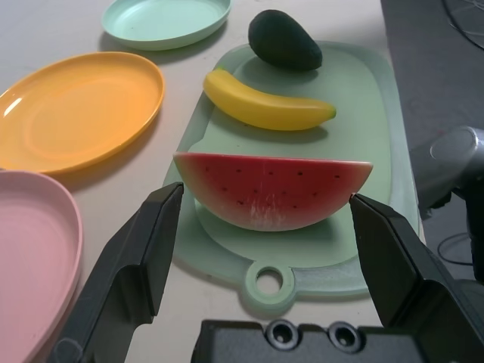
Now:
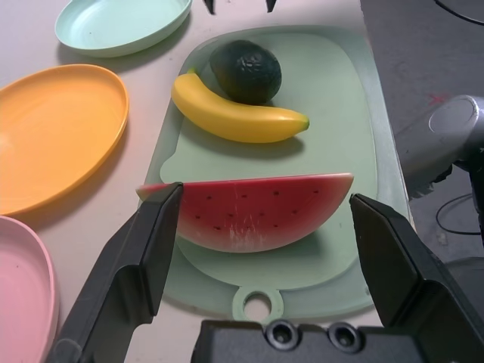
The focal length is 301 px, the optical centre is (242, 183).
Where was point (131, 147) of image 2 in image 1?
[162, 130]
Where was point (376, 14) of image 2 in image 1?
[397, 49]
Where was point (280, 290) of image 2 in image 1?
[292, 268]
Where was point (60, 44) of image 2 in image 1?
[103, 33]
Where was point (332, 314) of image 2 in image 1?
[340, 294]
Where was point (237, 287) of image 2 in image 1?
[252, 261]
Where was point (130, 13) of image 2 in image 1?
[171, 14]
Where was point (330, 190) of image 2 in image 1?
[350, 176]
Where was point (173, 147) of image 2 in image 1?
[202, 133]
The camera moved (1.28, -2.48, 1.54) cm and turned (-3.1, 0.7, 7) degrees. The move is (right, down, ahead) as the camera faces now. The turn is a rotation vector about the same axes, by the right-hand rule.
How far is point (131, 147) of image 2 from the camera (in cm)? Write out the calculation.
In image 1: (162, 130)
Lens distortion: small
Corrected for the turn = (162, 130) rotated by (3.1, -0.7, -7) degrees = (150, 123)
Shift in y = 123 − 147 = -24 px
Pixels from centre = 123 − 183 = -60 px
Depth = (focal length × move down − pixels from centre × move ahead) ÷ shift = (301 × (-2.48) − (-60) × 1.54) ÷ (-24) = (-746.48 − (-92.4)) ÷ (-24) = -654.08 ÷ (-24) = 27.3 cm
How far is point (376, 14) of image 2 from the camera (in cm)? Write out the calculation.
In image 1: (397, 49)
Lens distortion: small
Corrected for the turn = (397, 49) rotated by (3.1, -0.7, -7) degrees = (378, 12)
Shift in x = 378 − 376 = 2 px, too small to triangulate
Depth by eye ≈ 161.4 cm
